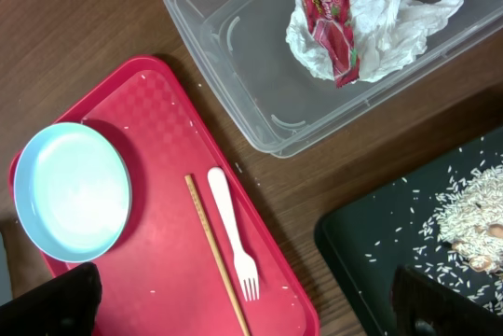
how far ahead of the gripper tips is the pale blue plate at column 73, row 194 along its axis
Answer:
About 11.4 inches.
Measured only along the gripper's pointing direction, how far away from the fingertips is the red wrapper?
Answer:
About 9.5 inches.
Side offset from my fingertips to the red wrapper?
Answer:
Right 3.5 inches.
Tell me the along-axis distance from the gripper's tips to the chopstick.
Answer:
About 10.3 inches.
In this picture, the pale blue plate is left of the gripper or right?
Answer:
Left.
how much further forward from fingertips to the white fork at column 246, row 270
Answer:
About 8.0 inches.
is the chopstick more right than the gripper fingers
Answer:
No.
